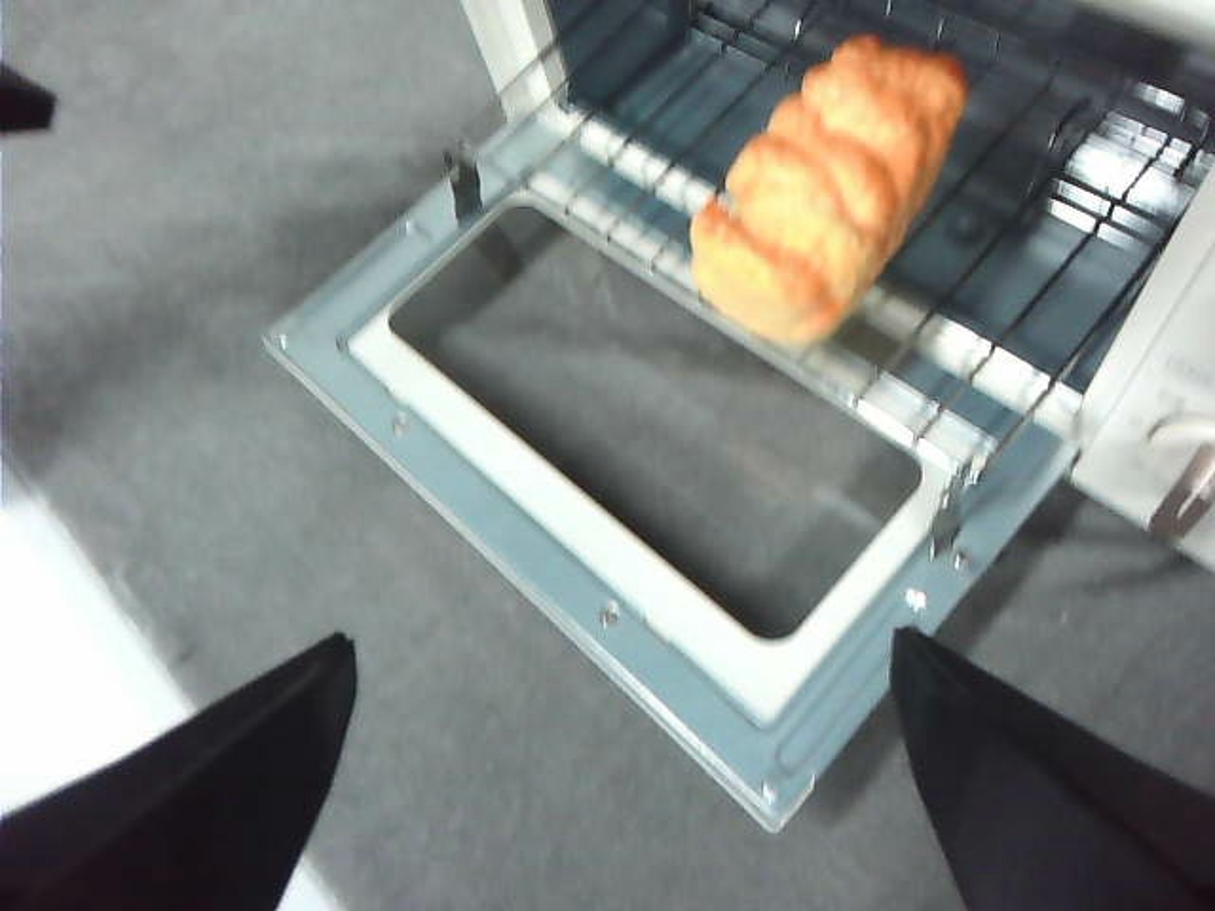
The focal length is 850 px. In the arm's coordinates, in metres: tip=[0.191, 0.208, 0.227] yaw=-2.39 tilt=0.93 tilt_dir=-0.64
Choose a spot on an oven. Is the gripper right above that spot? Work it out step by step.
Oven: at (728, 507)
Where the gripper would land: (757, 840)
Offset right in the picture ~ -0.002 m
Offset up in the picture ~ 0.124 m
Picture right, in the arm's axes = (cos(yaw), sin(yaw)) = (cos(-2.39), sin(-2.39)) = (-0.731, -0.683)
Picture up, in the arm's axes = (-sin(yaw), cos(yaw)) = (0.683, -0.731)
Move = offset right * picture right + offset up * picture up = -0.002 * (-0.731, -0.683) + 0.124 * (0.683, -0.731) = (0.086, -0.089) m
New position = tip + move = (0.191, 0.208) + (0.086, -0.089) = (0.277, 0.119) m
Length of the move = sqrt(0.086**2 + (-0.089)**2) = 0.124 m
Lined up (within 0.02 m)? 0.124 >= 0.02, so no
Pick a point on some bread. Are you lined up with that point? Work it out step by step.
Bread: at (828, 188)
Where the gripper would land: (757, 840)
Offset right in the picture ~ 0.045 m
Offset up in the picture ~ 0.164 m
Picture right, in the arm's axes = (cos(yaw), sin(yaw)) = (cos(-2.39), sin(-2.39)) = (-0.731, -0.683)
Picture up, in the arm's axes = (-sin(yaw), cos(yaw)) = (0.683, -0.731)
Move = offset right * picture right + offset up * picture up = 0.045 * (-0.731, -0.683) + 0.164 * (0.683, -0.731) = (0.079, -0.151) m
New position = tip + move = (0.191, 0.208) + (0.079, -0.151) = (0.270, 0.057) m
Length of the move = sqrt(0.079**2 + (-0.151)**2) = 0.170 m
Lined up (within 0.02 m)? 0.170 >= 0.02, so no
